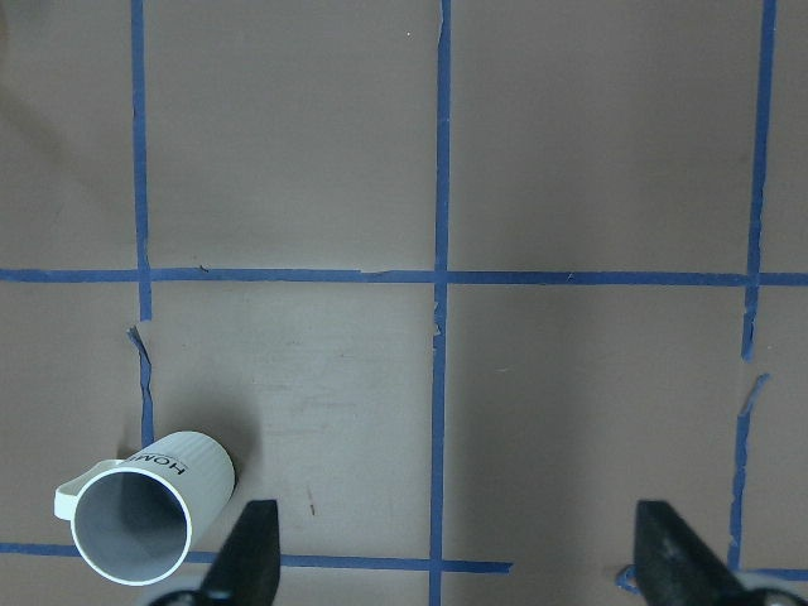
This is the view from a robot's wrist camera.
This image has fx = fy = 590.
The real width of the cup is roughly 8 centimetres.
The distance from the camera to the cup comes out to 45 centimetres.
